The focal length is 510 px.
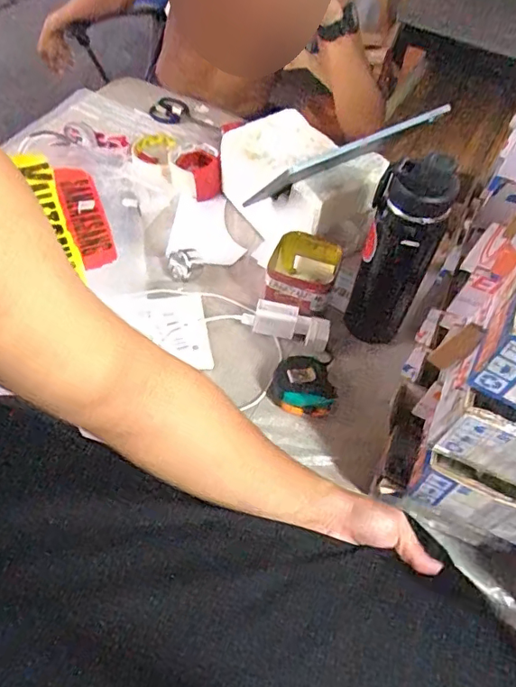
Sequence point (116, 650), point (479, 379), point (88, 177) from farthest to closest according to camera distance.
point (88, 177), point (116, 650), point (479, 379)

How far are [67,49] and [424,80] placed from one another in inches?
39.51

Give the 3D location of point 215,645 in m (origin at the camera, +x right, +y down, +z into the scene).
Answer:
(-0.037, 0.260, 0.443)

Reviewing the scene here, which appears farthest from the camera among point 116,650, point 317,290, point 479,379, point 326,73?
point 326,73

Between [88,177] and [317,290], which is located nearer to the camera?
[317,290]

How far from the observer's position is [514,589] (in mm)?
551

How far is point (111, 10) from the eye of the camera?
4.658 ft

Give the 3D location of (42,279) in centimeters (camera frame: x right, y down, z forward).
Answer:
(-11.9, -3.6, 28.5)

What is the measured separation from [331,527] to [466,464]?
0.137 metres

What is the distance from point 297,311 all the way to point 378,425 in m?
0.185

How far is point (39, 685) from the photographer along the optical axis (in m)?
0.417

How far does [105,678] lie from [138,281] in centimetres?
51.4

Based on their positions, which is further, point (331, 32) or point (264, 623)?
point (331, 32)

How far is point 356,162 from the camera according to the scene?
721 millimetres

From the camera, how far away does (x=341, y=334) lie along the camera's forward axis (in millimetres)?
801

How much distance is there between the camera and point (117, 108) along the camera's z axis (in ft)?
3.477

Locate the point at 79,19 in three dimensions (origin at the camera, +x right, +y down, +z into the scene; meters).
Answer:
(-0.490, -0.891, 1.415)

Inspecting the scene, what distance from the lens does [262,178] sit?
82.9 cm

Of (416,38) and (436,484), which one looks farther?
(416,38)

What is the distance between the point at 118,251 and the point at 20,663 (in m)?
0.561

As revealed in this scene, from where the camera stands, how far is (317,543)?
1.563 ft

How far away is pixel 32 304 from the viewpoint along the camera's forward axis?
0.286 m

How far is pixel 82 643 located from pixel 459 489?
0.354 metres
